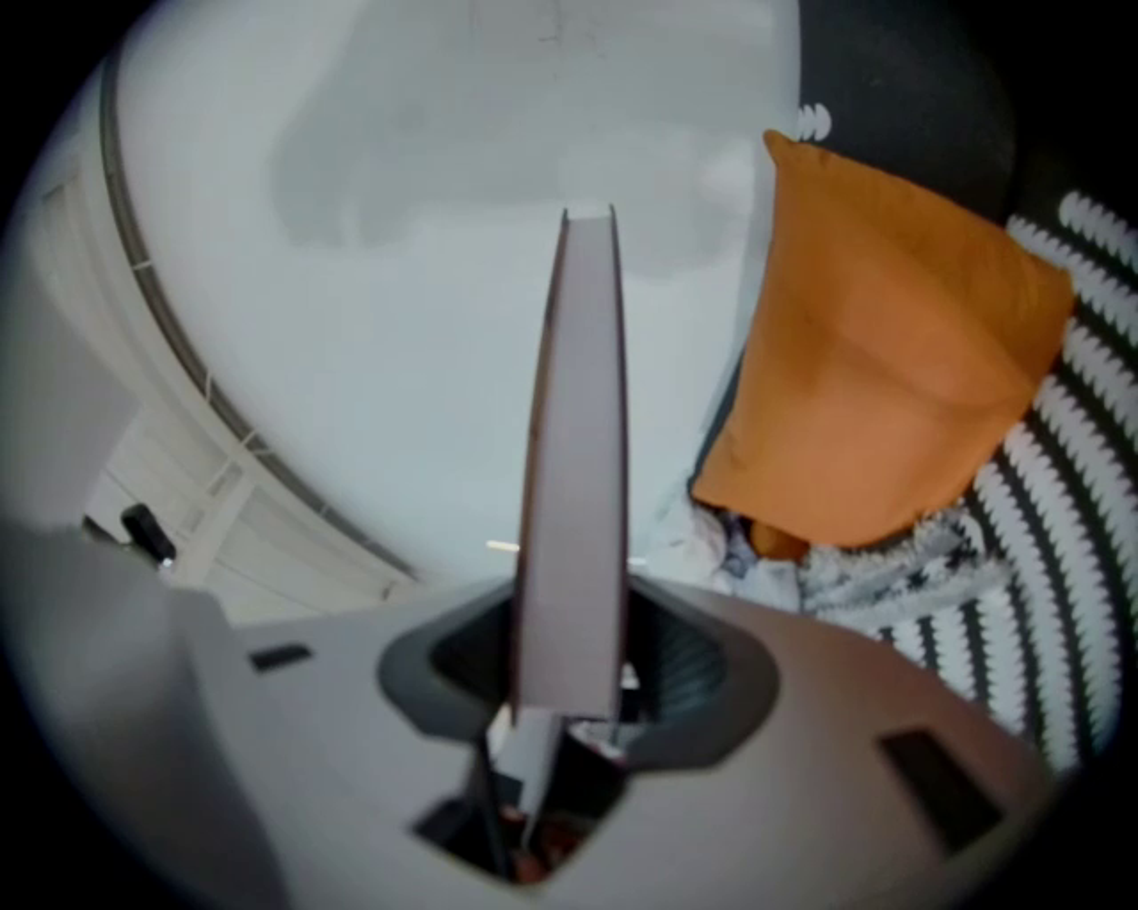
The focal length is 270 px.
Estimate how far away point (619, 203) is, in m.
0.270
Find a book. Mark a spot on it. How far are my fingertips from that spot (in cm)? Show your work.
Where the fingertips would meet: at (558, 573), depth ≈ 10.7 cm
Book: at (569, 429), depth ≈ 10.9 cm
Forward = object depth - fingertip depth = 10.9 - 10.7 = 0.2 cm
Right of the fingertips ≈ 0.5 cm
Down from the fingertips ≈ -6.1 cm
Distance = sqrt(forward^2 + right^2 + down^2) = sqrt(0.2^2 + 0.5^2 + (-6.1)^2) = 6.1 cm
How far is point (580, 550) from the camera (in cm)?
9.7
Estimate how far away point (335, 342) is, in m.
0.478
